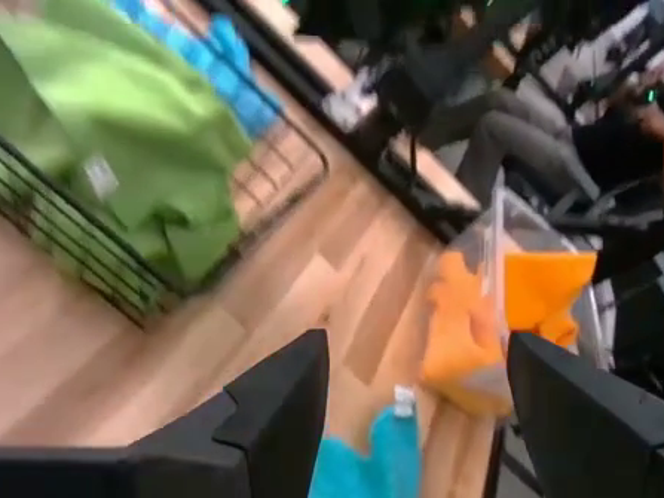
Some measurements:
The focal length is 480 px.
Input: How far ahead of the fingertips is the cloth located at column 366, row 488, measured along the gripper's pointing direction?
Output: Roughly 9.7in.
Input: Give the lateral move that would center the gripper on the green towel located at column 95, row 98.
Output: 8.4in left, more or less.
Input: Horizontal and vertical move so the jaws point at the white label located at column 101, row 177?
Output: Jog 8.2in left and 0.1in up.
Input: Which way should the end effector shift to line up with the cloth located at column 366, row 488, left or right?
Output: Left.
Input: How far should the end effector advance along its axis to be level with the white label located at column 101, row 177?
Output: 9.5in forward.
